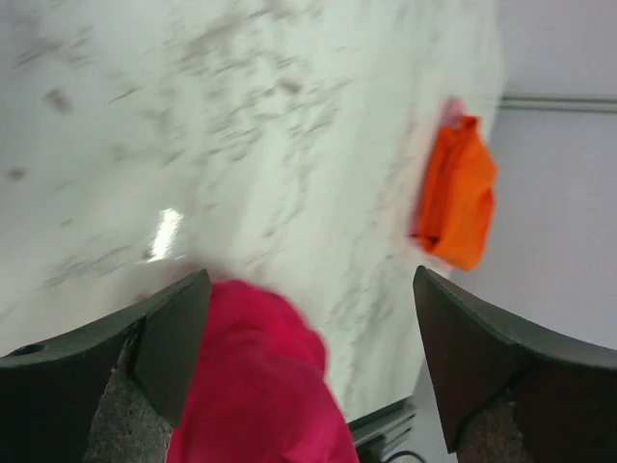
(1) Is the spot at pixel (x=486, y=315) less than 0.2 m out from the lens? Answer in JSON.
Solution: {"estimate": true}
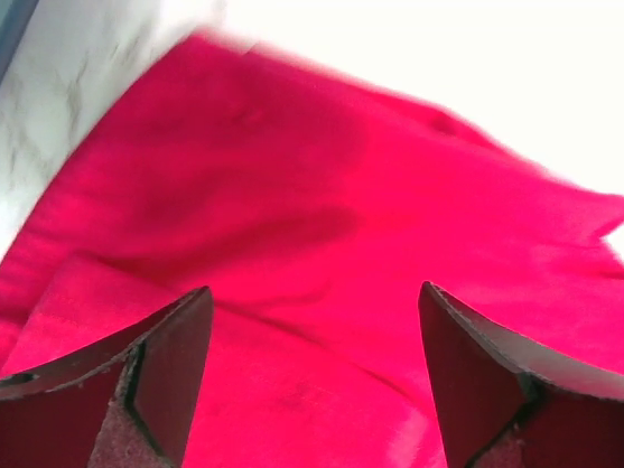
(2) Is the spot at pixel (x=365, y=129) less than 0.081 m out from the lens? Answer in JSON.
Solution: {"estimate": false}
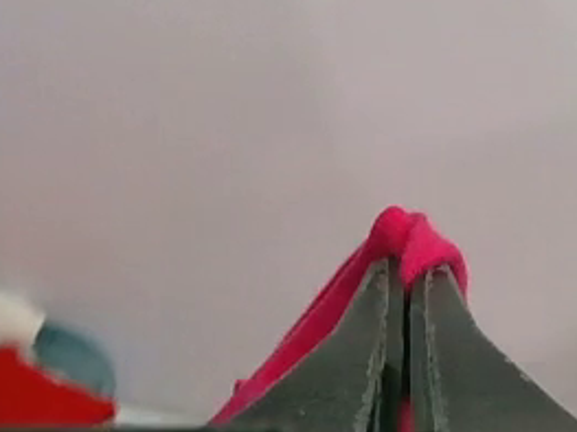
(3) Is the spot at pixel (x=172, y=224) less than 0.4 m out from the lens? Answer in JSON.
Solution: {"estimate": false}
